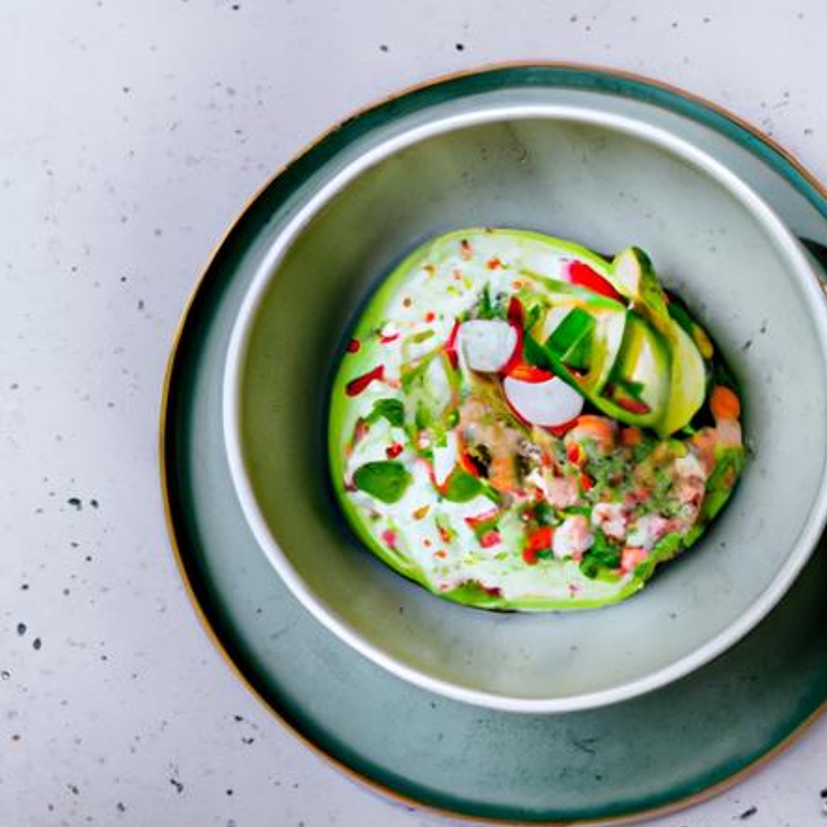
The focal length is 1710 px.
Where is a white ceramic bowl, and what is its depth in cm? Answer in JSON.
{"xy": [598, 213], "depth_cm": 57.6}
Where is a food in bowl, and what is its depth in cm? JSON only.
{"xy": [531, 423], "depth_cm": 55.6}
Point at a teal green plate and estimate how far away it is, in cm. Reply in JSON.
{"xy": [501, 742], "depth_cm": 57.3}
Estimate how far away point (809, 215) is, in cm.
55.6
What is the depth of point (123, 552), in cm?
63.4
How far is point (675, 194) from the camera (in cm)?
54.9
